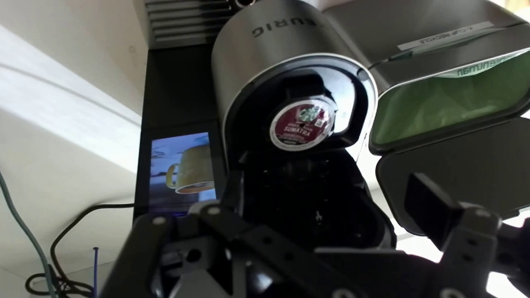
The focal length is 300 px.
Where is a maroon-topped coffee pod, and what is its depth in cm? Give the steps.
Pixel: (304, 124)
Edge pixels: (269, 135), (335, 115)
Size in the image = sqrt((335 - 269)^2 + (135 - 115)^2) = 69 px
Real size: about 5.1 cm
Distance = focal length * real size / size in the image = 300 * 5.1 / 69 = 22.2 cm
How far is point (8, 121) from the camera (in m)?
0.489
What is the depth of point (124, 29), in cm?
42.8
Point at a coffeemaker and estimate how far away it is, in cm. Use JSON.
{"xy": [269, 41], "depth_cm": 20.3}
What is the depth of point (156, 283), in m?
0.081
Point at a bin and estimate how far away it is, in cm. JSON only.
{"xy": [447, 54], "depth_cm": 34.7}
